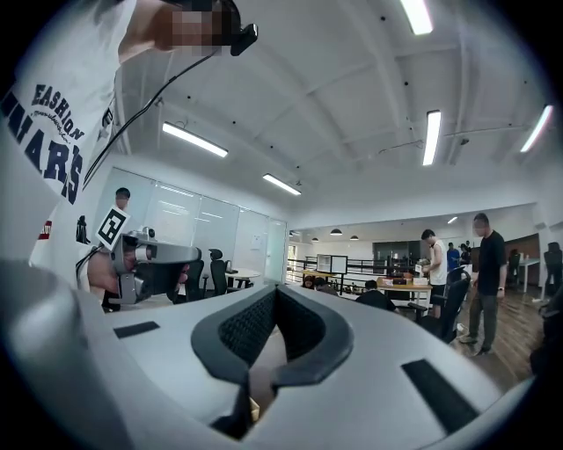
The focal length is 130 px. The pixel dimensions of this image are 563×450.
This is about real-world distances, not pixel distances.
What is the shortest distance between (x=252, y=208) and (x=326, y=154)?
2582mm

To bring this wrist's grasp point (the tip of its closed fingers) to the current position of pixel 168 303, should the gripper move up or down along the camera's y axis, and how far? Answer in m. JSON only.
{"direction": "down", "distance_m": 1.450}

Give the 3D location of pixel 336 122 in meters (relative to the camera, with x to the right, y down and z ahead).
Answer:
(1.111, -1.968, 2.143)

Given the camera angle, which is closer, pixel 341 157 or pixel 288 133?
pixel 288 133

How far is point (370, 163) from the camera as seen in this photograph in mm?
2985

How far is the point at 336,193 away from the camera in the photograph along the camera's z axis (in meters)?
3.99

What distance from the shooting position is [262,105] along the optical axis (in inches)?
76.69

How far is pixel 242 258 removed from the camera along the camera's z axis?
11.682 ft

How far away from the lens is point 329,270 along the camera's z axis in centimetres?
307.0

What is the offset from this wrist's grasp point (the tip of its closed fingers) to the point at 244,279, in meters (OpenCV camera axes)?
(-0.605, 0.938, 2.076)

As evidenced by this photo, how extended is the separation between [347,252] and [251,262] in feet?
16.97

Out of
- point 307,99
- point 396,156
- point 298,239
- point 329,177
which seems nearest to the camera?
point 307,99

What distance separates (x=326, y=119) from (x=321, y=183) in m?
2.44

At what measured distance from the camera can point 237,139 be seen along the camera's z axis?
99.10 inches

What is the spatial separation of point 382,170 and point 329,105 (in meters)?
2.40

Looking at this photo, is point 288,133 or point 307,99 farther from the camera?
point 288,133

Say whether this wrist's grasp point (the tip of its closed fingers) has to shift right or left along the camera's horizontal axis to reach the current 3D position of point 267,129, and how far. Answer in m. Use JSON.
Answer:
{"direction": "left", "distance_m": 0.253}

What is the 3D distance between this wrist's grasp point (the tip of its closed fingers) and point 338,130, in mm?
3193

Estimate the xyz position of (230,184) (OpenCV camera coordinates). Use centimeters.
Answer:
(-139.7, -107.3, 351.9)

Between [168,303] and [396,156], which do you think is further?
[396,156]

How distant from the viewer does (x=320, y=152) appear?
9.896 feet

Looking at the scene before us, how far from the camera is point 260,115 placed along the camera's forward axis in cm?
217.6

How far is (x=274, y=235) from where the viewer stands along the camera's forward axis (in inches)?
178.56

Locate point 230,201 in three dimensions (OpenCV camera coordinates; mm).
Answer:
(-1363, -566, 3482)

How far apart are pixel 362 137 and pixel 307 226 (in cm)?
305.8

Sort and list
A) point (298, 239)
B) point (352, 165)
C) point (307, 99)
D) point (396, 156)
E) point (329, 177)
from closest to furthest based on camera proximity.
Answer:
point (307, 99), point (396, 156), point (352, 165), point (329, 177), point (298, 239)

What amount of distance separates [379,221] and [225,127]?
4.22 meters
